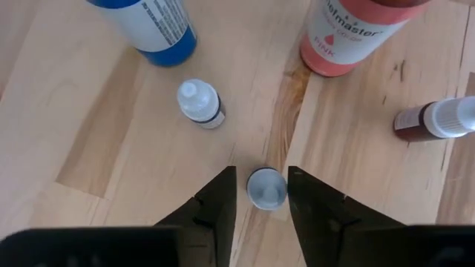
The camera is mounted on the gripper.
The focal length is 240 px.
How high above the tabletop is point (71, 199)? Its height is 0.0 cm.
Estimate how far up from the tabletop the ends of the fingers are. I'd estimate 2.7 cm.
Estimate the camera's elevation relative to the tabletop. The camera is at 13.7 cm.
